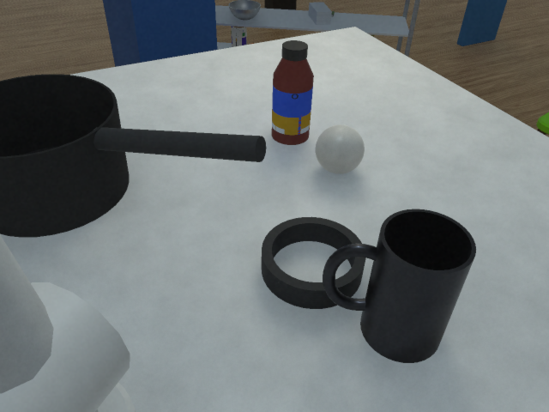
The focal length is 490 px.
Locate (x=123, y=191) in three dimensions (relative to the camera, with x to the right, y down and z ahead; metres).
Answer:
(-0.165, -0.016, 0.539)

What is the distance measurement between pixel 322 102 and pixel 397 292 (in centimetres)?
43.1

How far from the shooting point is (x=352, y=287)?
1.402ft

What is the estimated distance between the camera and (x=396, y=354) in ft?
1.251

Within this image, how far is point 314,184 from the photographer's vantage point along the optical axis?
0.565m

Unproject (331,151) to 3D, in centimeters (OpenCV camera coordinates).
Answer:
(6.3, -6.1, 54.5)

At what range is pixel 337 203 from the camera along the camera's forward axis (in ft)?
1.764

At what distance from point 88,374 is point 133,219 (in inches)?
10.64

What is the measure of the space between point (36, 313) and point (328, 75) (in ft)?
2.120

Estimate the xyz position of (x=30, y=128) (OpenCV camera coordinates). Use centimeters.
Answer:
(-28.8, -9.2, 57.9)

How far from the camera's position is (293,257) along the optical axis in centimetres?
47.3

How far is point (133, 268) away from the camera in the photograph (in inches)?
17.97

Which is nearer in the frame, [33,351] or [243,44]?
[33,351]

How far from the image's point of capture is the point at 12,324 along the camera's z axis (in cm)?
22.2

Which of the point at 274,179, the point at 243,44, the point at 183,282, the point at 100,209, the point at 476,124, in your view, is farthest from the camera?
the point at 243,44

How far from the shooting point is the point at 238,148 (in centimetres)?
40.4

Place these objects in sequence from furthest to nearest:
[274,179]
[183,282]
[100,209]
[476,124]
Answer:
[476,124], [274,179], [100,209], [183,282]

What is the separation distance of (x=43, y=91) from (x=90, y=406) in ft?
1.369

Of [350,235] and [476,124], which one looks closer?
[350,235]

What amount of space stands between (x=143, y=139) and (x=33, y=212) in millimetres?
131

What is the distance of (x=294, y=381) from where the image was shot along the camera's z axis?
371mm

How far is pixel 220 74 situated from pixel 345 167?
33.0cm
